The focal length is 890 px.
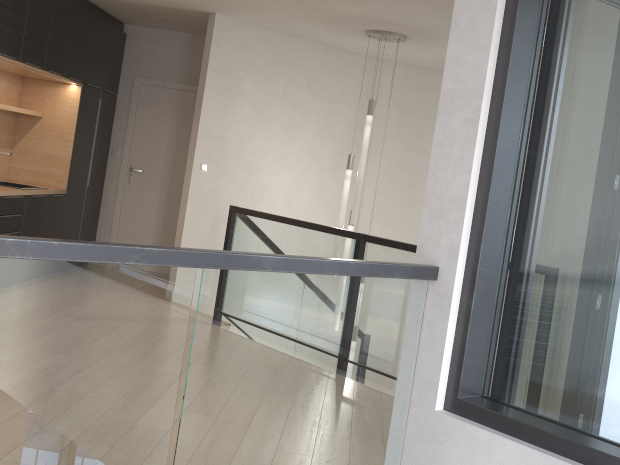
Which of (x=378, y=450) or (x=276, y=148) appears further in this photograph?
(x=276, y=148)

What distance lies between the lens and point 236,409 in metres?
2.72

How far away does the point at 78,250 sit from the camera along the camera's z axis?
227 centimetres

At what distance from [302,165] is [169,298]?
661cm

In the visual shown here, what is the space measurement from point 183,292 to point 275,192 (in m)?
6.37

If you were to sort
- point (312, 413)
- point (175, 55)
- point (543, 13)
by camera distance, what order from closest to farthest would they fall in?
point (312, 413) → point (543, 13) → point (175, 55)

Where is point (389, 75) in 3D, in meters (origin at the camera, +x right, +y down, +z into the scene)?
(0.87, -1.71, 9.60)

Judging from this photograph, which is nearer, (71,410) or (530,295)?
(71,410)

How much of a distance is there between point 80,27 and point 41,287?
6.54 metres

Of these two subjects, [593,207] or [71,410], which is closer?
[71,410]

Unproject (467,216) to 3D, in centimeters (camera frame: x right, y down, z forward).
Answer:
(56, -6, 315)

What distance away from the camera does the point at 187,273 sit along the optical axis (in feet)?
8.30

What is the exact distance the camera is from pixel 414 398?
10.7 feet

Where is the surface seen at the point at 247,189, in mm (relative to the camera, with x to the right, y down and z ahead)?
(-610, -421, 8640)

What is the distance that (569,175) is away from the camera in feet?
9.94

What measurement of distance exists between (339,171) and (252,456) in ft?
22.2

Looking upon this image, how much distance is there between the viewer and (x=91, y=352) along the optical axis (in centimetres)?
237

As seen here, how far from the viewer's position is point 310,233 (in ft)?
21.8

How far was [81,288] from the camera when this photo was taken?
232 centimetres

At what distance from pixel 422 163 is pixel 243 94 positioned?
7.49 ft

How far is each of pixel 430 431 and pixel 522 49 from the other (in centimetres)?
140

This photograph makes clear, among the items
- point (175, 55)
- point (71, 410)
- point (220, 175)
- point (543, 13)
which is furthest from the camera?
point (175, 55)

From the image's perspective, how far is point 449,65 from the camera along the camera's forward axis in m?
3.24
